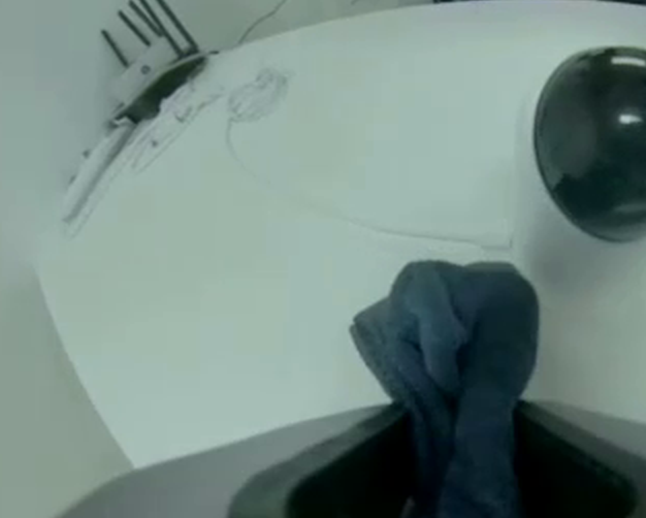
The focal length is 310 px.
**How far does the camera sit from the cloth at pixel (463, 345)?**
The cloth at pixel (463, 345) has a depth from the camera of 8.8 centimeters.

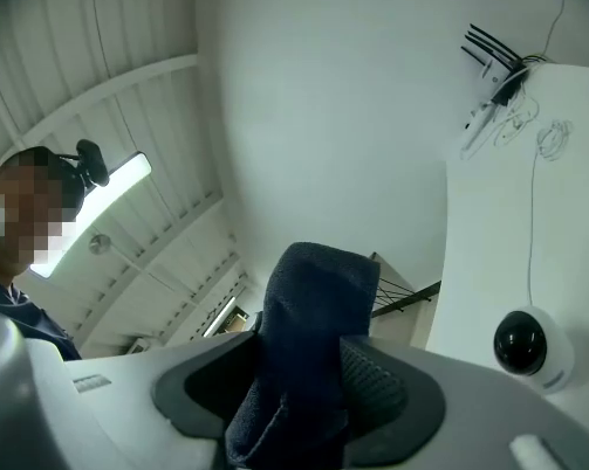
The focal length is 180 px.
**How far does the camera sit from the cloth at pixel (308, 340)?**
The cloth at pixel (308, 340) has a depth from the camera of 9.0 centimeters.

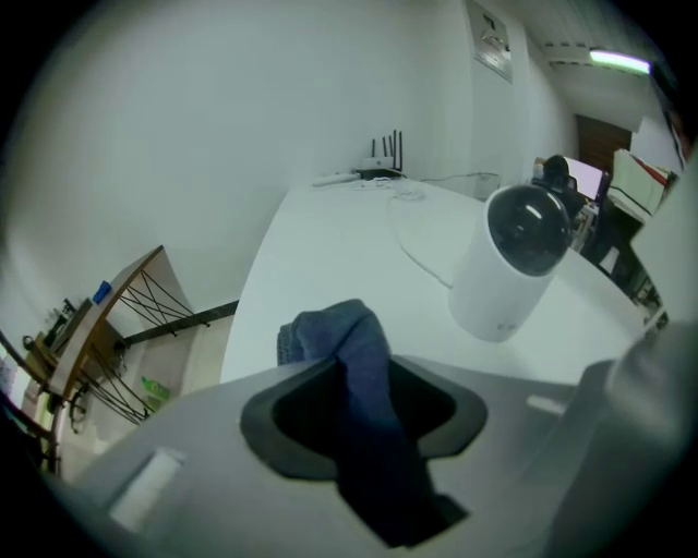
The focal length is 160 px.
**How far does the camera sit from point (457, 317)?**
Point (457, 317) has a depth from the camera of 13.0 centimeters.

